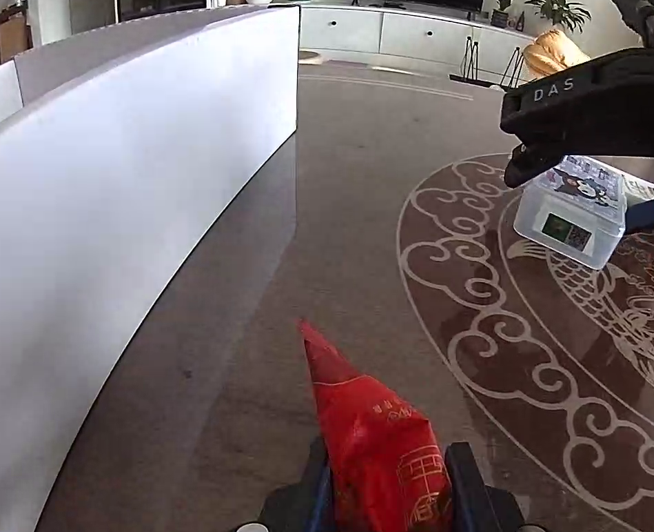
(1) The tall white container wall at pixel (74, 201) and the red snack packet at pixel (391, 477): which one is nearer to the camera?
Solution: the red snack packet
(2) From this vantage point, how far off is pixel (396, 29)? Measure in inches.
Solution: 92 in
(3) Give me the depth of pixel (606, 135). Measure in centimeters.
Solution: 13 cm
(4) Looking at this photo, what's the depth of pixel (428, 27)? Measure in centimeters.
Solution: 227 cm
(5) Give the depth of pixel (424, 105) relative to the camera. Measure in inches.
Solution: 15 in
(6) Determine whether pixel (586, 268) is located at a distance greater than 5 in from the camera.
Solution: yes
